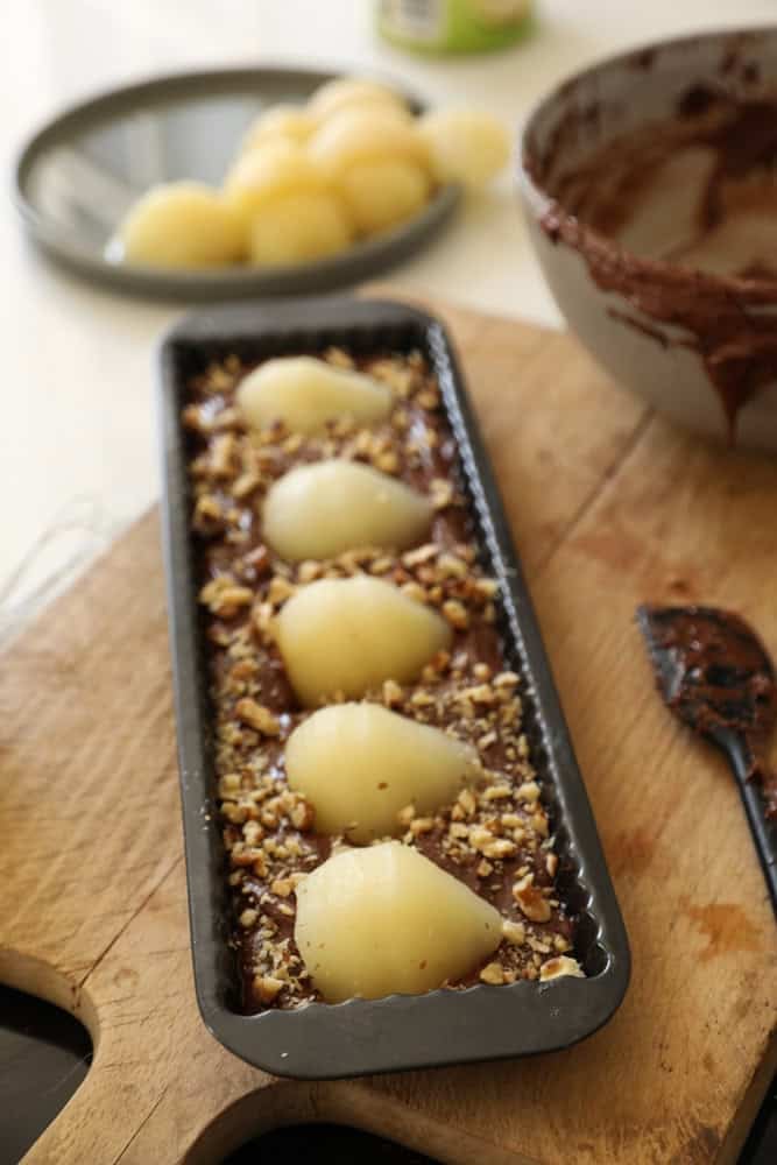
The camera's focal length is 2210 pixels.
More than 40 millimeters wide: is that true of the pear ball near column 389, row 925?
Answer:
yes
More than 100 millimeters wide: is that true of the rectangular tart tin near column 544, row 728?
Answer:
yes
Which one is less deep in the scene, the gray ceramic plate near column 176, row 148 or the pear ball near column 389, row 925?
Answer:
pear ball
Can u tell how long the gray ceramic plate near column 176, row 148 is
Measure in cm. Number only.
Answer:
24.1
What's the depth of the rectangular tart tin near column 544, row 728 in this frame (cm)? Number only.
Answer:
80.0
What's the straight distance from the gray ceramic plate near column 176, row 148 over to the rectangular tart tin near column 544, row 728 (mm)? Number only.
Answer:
577
